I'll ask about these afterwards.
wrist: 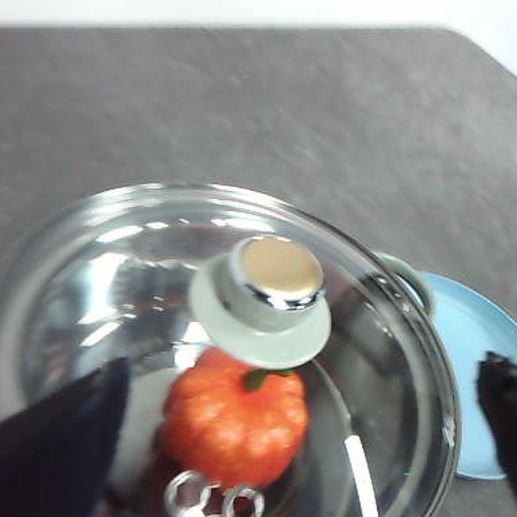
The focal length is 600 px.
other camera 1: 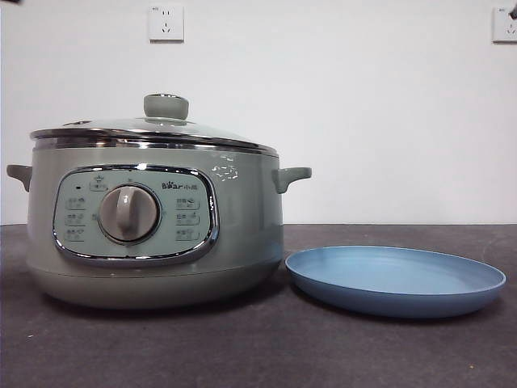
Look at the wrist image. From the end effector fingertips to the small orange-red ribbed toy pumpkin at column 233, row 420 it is 20.5 centimetres.
